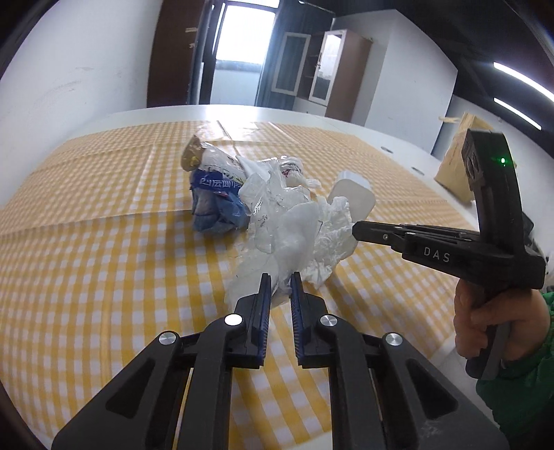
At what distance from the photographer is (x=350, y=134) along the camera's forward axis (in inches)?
34.99

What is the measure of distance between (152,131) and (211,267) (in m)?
0.523

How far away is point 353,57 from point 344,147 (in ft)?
7.344

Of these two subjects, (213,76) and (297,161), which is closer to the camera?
(297,161)

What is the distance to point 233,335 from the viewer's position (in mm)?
72

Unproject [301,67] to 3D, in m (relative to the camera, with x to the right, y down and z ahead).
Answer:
(0.322, -2.371, 2.442)

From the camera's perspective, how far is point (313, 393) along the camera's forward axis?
4.82 inches

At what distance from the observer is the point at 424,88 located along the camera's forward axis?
197.1 cm

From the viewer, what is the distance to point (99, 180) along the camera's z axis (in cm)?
26.3

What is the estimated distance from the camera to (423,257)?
0.122 m

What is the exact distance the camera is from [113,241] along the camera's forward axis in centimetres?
18.6

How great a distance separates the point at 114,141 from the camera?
1.331 ft

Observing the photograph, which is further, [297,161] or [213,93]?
[213,93]

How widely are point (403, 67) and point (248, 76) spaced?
2.413m

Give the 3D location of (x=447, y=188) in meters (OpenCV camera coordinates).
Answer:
(0.677, -0.167, 0.649)

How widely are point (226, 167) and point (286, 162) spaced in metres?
0.127

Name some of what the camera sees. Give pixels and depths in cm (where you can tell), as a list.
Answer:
- yellow checked tablecloth (104, 242): 18.0 cm
- brown paper bag (457, 166): 57.5 cm
- clear plastic bag (277, 228)

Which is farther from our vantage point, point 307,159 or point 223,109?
point 223,109
